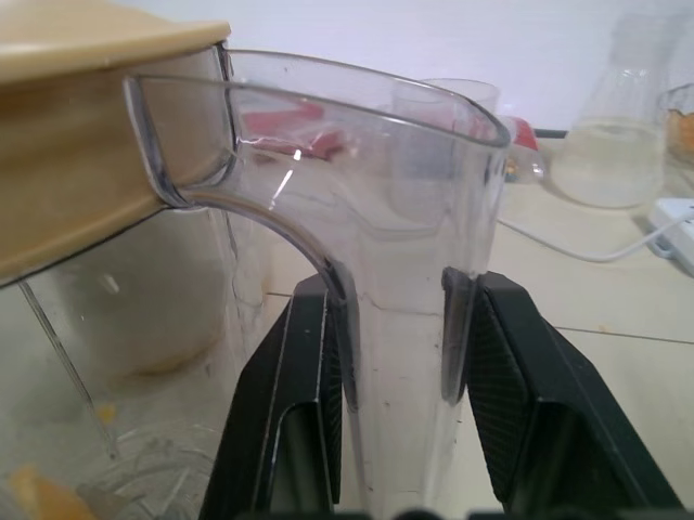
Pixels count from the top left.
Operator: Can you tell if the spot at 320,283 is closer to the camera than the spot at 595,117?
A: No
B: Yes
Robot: B: Yes
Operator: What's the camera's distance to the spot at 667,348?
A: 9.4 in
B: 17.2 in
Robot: A: 9.4 in
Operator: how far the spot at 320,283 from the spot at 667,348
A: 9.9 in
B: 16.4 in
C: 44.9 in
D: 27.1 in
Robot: A: 9.9 in
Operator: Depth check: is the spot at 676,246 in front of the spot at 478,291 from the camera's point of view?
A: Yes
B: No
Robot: B: No
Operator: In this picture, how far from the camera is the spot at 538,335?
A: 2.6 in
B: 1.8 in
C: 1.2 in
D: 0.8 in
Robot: A: 2.6 in
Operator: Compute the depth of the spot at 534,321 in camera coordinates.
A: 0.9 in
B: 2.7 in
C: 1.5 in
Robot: B: 2.7 in
